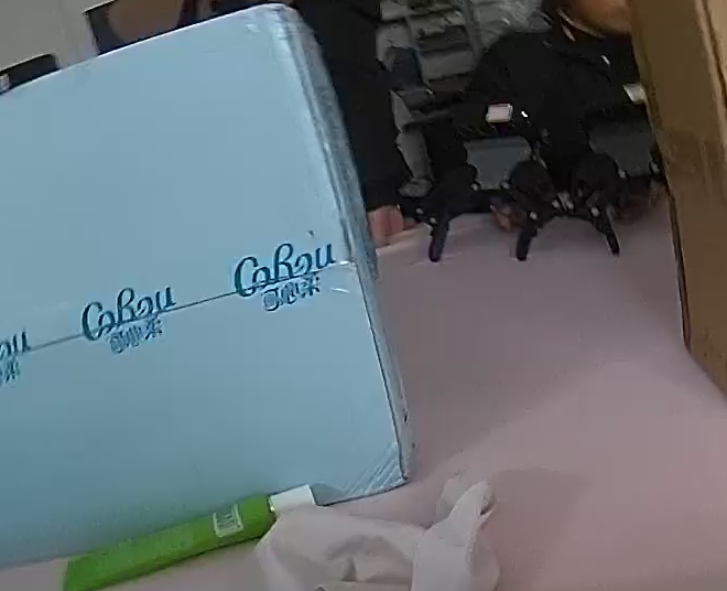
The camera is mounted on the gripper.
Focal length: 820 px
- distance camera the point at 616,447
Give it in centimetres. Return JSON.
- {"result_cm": 45}
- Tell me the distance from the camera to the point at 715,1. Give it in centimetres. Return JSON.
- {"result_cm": 38}
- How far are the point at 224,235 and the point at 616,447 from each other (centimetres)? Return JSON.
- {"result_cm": 25}
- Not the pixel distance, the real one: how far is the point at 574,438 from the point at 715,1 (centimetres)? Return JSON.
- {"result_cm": 26}
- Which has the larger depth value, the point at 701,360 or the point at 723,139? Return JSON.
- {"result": "point at 701,360"}
